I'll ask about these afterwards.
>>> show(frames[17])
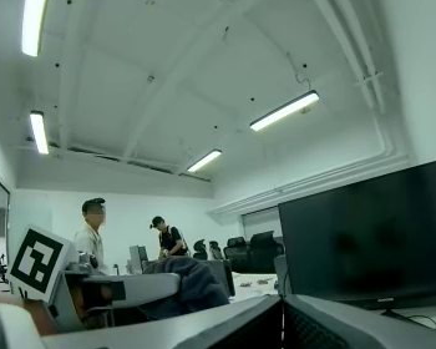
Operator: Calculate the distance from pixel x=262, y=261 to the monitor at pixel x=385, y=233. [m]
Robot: 1.8
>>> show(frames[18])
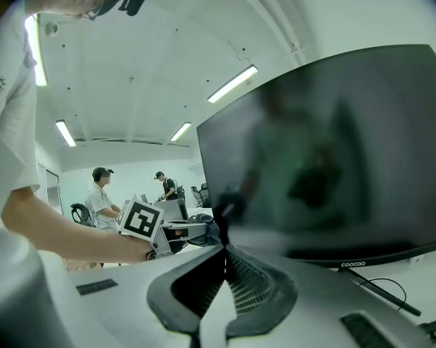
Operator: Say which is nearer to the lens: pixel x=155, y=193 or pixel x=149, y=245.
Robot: pixel x=149, y=245
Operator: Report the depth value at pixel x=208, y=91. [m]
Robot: 2.8
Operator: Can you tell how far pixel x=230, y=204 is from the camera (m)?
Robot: 0.3
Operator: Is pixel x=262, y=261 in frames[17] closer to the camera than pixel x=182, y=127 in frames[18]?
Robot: Yes.
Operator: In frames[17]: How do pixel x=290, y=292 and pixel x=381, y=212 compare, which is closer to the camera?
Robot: pixel x=381, y=212
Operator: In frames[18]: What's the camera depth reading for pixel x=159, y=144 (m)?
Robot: 4.8
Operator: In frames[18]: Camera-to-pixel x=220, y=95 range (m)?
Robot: 2.3
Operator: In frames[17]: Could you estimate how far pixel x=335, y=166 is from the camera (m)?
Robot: 2.8
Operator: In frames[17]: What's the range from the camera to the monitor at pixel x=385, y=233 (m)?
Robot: 0.3
